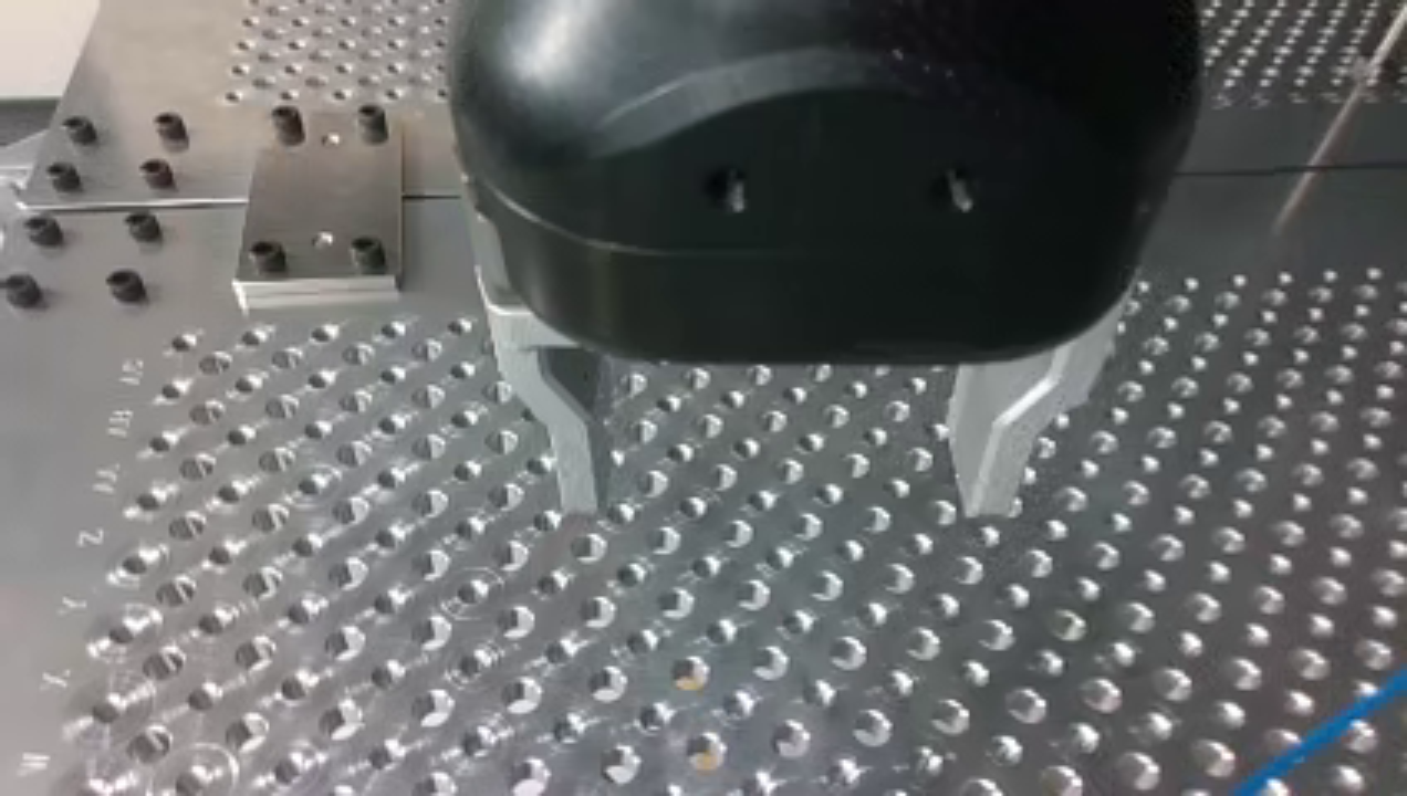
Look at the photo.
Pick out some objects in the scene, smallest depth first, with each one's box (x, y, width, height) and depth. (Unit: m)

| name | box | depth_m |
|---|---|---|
| metal plate | [0, 172, 1407, 624] | 0.257 |
| black screw | [3, 275, 40, 33] | 0.306 |
| black screw | [106, 269, 40, 36] | 0.310 |
| black screw | [249, 242, 40, 33] | 0.315 |
| black screw | [352, 235, 36, 40] | 0.324 |
| black screw | [23, 216, 40, 33] | 0.324 |
| black screw | [126, 212, 37, 30] | 0.330 |
| black screw | [46, 163, 37, 29] | 0.343 |
| black screw | [139, 159, 37, 30] | 0.349 |
| metal plate | [236, 113, 166, 195] | 0.350 |
| black screw | [272, 106, 33, 40] | 0.368 |
| black screw | [153, 113, 36, 30] | 0.369 |
| black screw | [355, 103, 33, 40] | 0.374 |
| metal plate | [23, 0, 435, 206] | 0.397 |

